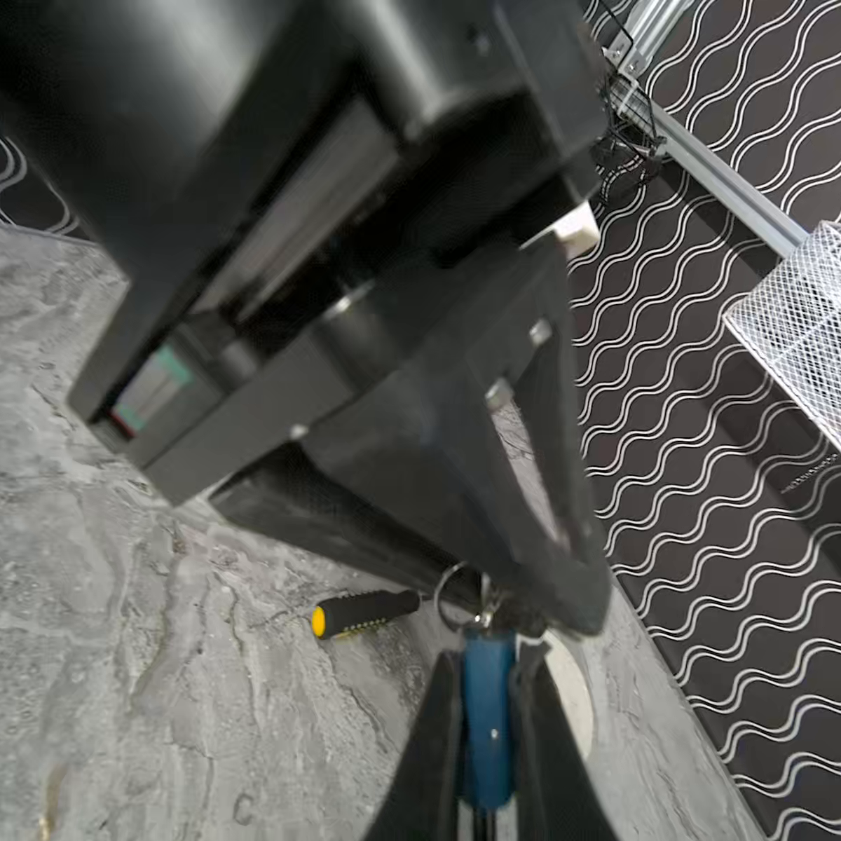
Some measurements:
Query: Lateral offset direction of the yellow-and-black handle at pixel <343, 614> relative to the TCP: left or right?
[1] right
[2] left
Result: [2] left
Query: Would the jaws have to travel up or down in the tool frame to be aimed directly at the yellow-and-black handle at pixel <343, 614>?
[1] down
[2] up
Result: [1] down
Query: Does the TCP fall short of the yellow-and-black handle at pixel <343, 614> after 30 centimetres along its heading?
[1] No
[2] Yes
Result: [1] No
